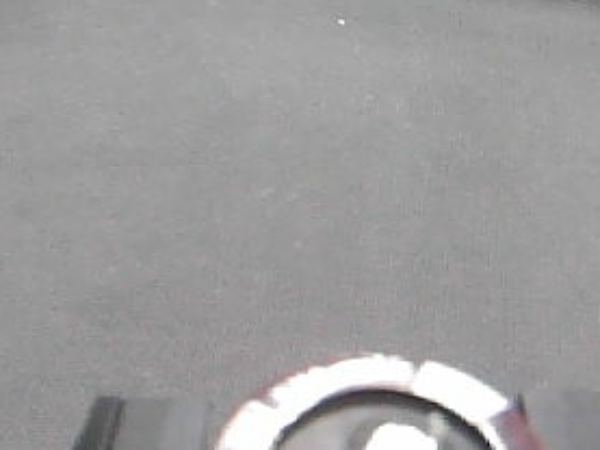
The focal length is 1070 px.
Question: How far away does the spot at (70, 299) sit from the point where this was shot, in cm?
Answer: 56.6 cm

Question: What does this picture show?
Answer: It shows a mostly empty grey surface with a white ring-like object and dark gripper parts at the bottom edge.

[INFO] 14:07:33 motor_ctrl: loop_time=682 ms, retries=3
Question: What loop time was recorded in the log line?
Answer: 682 ms

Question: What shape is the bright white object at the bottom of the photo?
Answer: It looks curved like a ring, with only its upper arc in view.

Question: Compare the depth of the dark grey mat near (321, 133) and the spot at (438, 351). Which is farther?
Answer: the dark grey mat near (321, 133)

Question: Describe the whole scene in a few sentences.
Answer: A plain grey surface fills most of the view, with a tiny bright speck near the top. At the bottom edge there is a bright white ring-like object with some reddish edges, partly cut off by the frame. Dark grey parts, probably the gripper's, sit on either side of it.

